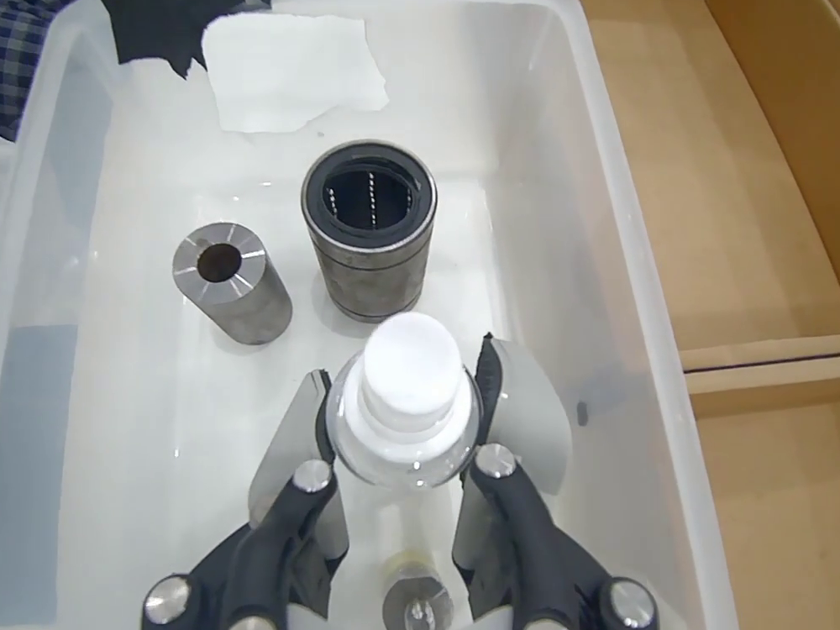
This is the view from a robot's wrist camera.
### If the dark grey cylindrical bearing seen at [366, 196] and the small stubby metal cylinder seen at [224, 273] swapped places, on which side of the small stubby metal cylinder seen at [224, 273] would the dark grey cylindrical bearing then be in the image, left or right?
left

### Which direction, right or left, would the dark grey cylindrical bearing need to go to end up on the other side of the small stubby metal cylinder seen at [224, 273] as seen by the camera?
left

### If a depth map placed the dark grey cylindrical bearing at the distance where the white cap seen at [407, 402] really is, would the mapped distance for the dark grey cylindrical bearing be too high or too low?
too low

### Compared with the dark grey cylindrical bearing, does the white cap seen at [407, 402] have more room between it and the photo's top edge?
yes

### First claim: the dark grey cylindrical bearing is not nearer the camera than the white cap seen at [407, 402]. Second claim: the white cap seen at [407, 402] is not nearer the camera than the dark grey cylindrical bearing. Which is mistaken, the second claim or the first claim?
the second claim

